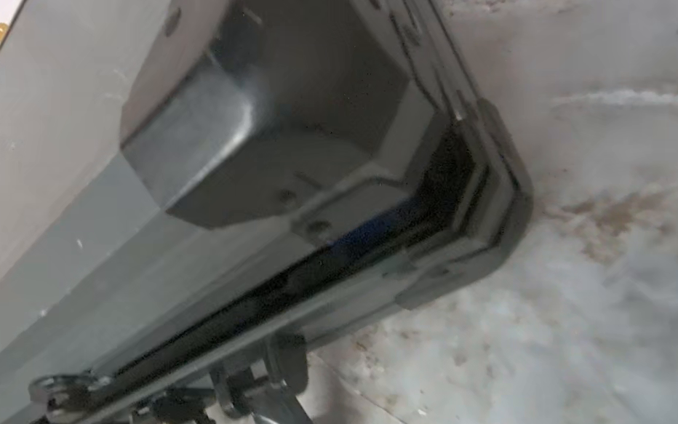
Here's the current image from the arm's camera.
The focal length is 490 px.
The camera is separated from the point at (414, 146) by 105 millimeters.
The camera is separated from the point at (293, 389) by 167 millimeters.
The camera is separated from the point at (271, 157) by 91 millimeters.
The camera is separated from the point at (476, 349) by 174 millimeters.
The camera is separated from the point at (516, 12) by 195 millimeters.
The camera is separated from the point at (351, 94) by 91 millimeters.
